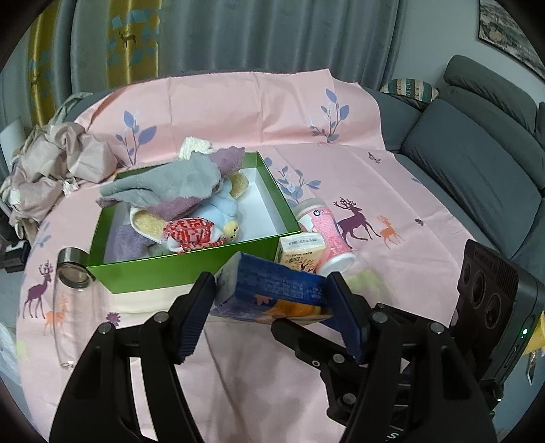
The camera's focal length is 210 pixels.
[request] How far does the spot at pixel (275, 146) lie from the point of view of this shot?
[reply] About 53.0 cm.
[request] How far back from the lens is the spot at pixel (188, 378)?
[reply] About 16.2 cm.
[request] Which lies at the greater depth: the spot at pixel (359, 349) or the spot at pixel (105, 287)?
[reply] The spot at pixel (105, 287).
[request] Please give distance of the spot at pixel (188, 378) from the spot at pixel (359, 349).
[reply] About 19.6 cm.
